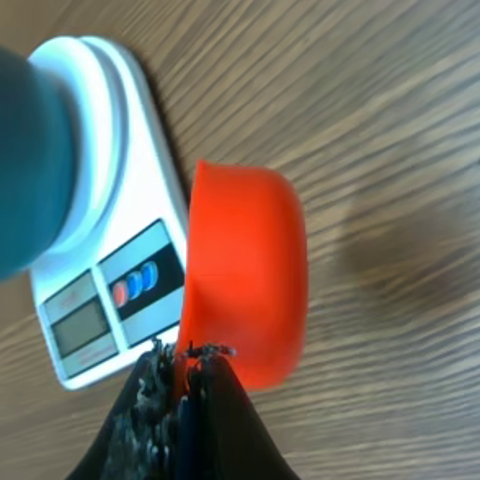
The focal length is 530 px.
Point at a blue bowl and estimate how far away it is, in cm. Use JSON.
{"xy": [15, 170], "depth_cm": 27.5}
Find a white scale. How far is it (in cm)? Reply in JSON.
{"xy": [106, 273], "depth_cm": 32.1}
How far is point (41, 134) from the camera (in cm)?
29.1
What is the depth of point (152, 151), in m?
0.301
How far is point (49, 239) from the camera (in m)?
0.321
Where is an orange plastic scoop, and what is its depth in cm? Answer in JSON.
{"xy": [244, 312], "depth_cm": 12.4}
